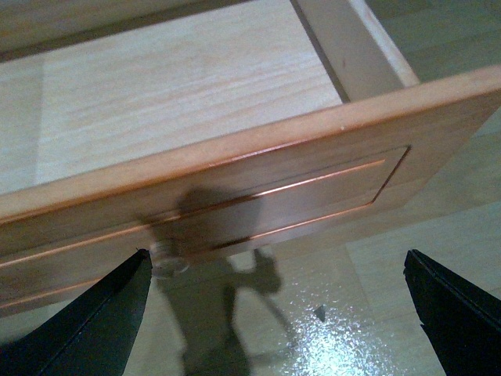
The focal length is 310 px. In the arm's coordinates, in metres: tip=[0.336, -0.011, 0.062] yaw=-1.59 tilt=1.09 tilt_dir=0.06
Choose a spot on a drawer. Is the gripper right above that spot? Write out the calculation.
Drawer: pixel (300, 146)
Spot straight below the gripper: (295, 360)
Offset right in the picture ≈ 0.011 m
Offset up in the picture ≈ 0.043 m
Picture right, in the arm's axes = (cos(yaw), sin(yaw)) = (cos(-1.59), sin(-1.59)) = (-0.019, -1.000)
Picture up, in the arm's axes = (-sin(yaw), cos(yaw)) = (1.000, -0.019)
Move = offset right * picture right + offset up * picture up = 0.011 * (-0.019, -1.000) + 0.043 * (1.000, -0.019) = (0.043, -0.012) m
New position = tip + move = (0.336, -0.011) + (0.043, -0.012) = (0.379, -0.023) m
Length of the move = sqrt(0.043^2 + (-0.012)^2) = 0.045 m
Lined up (within 0.02 m)? 0.045 >= 0.02, so no
